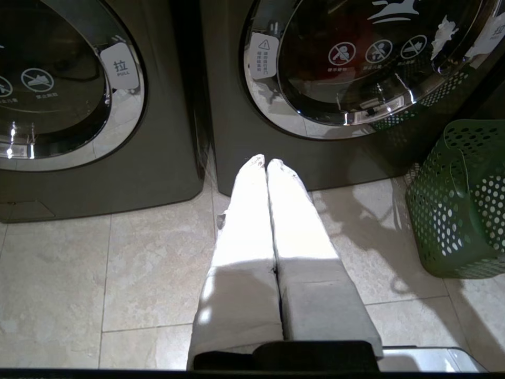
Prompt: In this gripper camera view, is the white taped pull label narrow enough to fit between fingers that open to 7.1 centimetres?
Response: Yes

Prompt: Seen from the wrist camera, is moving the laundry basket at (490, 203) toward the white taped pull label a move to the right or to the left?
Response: left

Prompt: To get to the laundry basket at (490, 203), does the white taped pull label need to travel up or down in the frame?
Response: down

